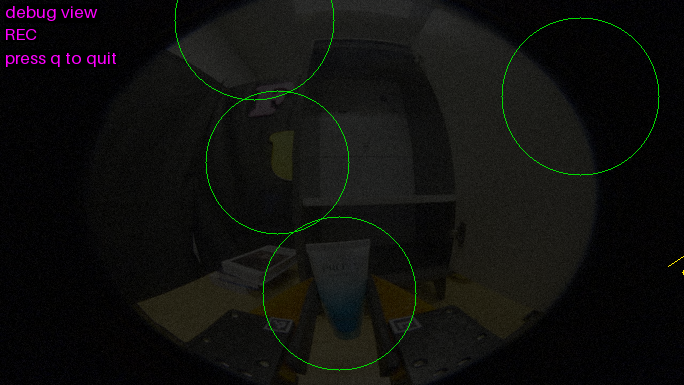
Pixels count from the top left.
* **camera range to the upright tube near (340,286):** 12.3 centimeters
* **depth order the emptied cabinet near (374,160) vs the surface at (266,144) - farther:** The surface at (266,144)
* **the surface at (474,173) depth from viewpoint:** 26.7 centimeters
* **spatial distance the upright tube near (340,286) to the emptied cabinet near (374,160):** 57.6 centimeters
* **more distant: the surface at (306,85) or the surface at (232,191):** The surface at (232,191)
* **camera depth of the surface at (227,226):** 80.4 centimeters
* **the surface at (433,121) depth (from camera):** 42.2 centimeters
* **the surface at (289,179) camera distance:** 84.0 centimeters
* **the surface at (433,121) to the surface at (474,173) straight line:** 25.9 centimeters
